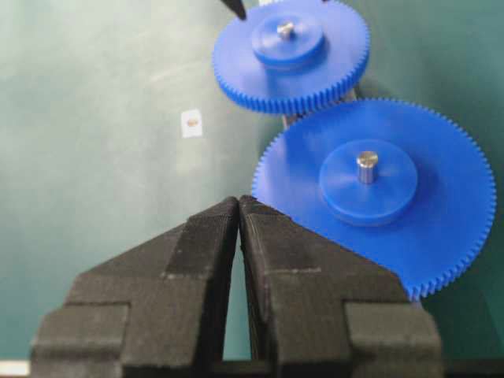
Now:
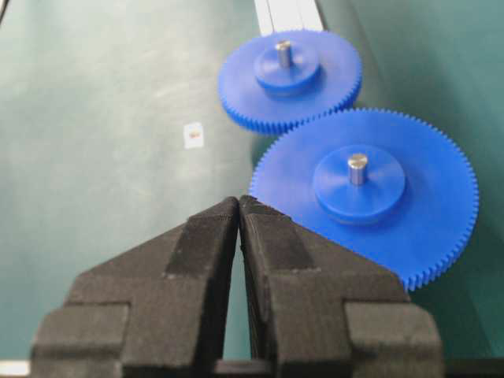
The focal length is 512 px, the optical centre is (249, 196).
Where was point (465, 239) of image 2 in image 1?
[481, 243]
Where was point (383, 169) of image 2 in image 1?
[394, 168]
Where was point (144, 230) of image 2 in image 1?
[142, 226]
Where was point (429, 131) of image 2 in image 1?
[442, 123]
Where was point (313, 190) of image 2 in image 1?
[319, 188]
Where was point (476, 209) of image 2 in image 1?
[493, 211]
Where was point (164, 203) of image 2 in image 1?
[163, 197]
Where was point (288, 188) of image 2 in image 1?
[293, 186]
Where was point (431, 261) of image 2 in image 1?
[444, 267]
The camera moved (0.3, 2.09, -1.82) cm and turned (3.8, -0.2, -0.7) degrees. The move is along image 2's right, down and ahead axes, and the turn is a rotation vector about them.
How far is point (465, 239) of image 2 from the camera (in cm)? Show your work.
Same point in image 1: (481, 243)
Lens distortion: small
With the camera's turn undone = (481, 243) rotated by (-3.8, 0.2, 0.7) degrees = (484, 280)
Shift in y = 280 - 239 = 41 px
Pixels from centre = 280 - 196 = 84 px
Depth = (focal length × move down - pixels from centre × move ahead) / shift = (512 × 2.09 - 84 × (-1.82)) / 41 = (1070.08 - (-152.88)) / 41 = 1222.96 / 41 = 29.8 cm
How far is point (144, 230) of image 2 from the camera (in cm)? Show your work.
Same point in image 1: (142, 226)
Lens distortion: small
With the camera's turn undone = (142, 226) rotated by (-3.8, 0.2, 0.7) degrees = (143, 259)
Shift in y = 259 - 230 = 29 px
Pixels from centre = 259 - 196 = 63 px
Depth = (focal length × move down - pixels from centre × move ahead) / shift = (512 × 2.09 - 63 × (-1.82)) / 29 = (1070.08 - (-114.66)) / 29 = 1184.74 / 29 = 40.9 cm
